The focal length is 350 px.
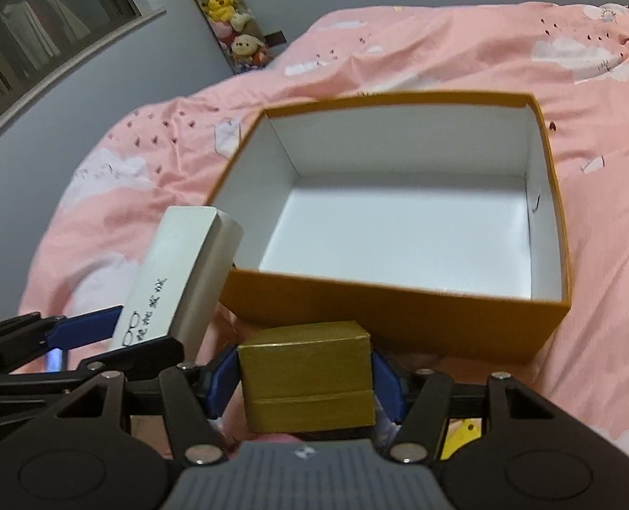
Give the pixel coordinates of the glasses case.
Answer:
[176,274]

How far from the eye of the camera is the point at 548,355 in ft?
0.706

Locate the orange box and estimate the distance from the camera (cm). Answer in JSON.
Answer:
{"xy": [407, 320], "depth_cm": 23.1}

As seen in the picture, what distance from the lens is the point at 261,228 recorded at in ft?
1.297

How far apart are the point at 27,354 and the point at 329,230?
32.0cm

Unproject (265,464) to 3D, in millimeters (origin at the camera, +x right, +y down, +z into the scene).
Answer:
(-8, 35, 50)

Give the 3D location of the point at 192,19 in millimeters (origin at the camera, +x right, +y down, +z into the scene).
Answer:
(-713, -1408, 1624)

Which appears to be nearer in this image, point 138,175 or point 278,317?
point 278,317

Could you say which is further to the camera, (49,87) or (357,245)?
(49,87)

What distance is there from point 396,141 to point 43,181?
1.334 metres

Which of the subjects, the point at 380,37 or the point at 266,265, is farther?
the point at 380,37

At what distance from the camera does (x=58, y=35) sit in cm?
105.4

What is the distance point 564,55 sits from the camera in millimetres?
424

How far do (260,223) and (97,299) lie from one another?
0.652 ft

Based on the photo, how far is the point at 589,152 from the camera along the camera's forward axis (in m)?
0.315

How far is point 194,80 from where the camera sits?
1.724 m

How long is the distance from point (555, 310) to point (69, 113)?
5.264 ft

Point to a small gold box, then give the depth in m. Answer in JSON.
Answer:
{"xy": [306, 376], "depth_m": 0.127}

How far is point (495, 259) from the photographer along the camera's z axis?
300 mm

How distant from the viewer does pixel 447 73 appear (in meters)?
0.486
